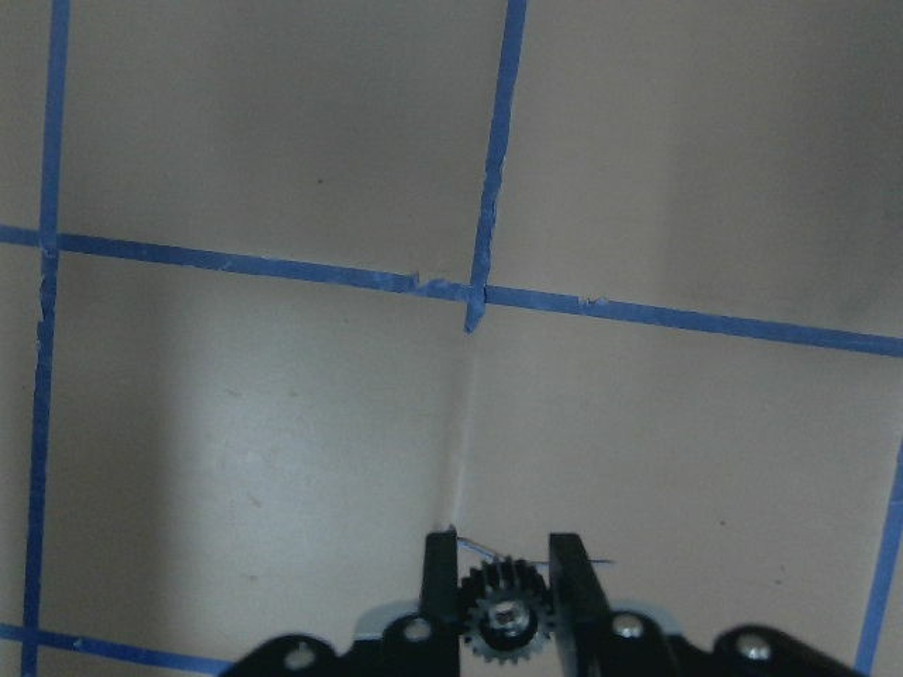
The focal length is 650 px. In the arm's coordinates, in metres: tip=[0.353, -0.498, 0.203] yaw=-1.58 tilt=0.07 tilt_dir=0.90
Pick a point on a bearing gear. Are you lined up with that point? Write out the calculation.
Bearing gear: at (498, 618)
Spot straight below the gripper: (503, 579)
Offset right in the image ≈ -0.001 m
Offset up in the image ≈ -0.006 m
Image right, in the arm's axes = (cos(yaw), sin(yaw)) = (cos(-1.58), sin(-1.58)) = (-0.009, -1.000)
Image up, in the arm's axes = (-sin(yaw), cos(yaw)) = (1.000, -0.009)
Move = offset right · image right + offset up · image up = -0.001 · (-0.009, -1.000) + (-0.006) · (1.000, -0.009) = (-0.006, 0.001) m
New position = tip + move = (0.353, -0.498) + (-0.006, 0.001) = (0.347, -0.497) m
Distance to move = √((-0.006)² + 0.001²) = 0.006 m
Lined up (within 0.02 m)? 0.006 < 0.02, so yes
